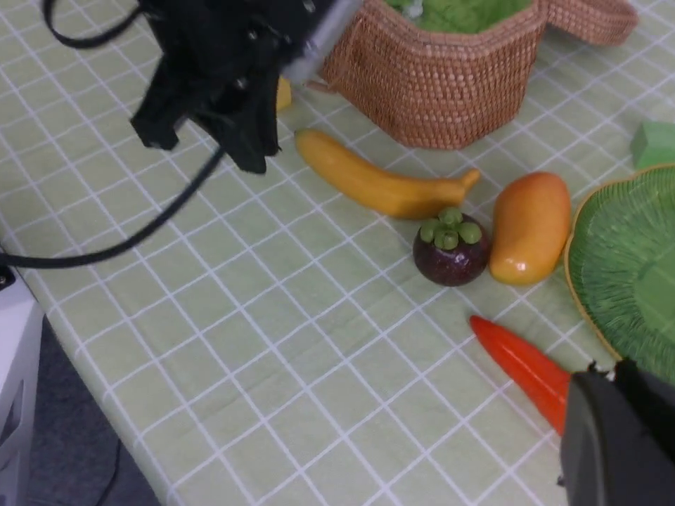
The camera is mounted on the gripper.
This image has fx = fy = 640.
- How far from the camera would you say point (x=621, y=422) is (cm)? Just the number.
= 9.0
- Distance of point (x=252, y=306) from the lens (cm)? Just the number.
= 54.8
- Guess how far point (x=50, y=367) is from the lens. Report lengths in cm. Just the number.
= 132.3
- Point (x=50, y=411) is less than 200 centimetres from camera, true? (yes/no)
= Yes.
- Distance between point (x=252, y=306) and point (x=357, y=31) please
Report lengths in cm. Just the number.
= 28.0
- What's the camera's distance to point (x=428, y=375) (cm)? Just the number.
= 50.8
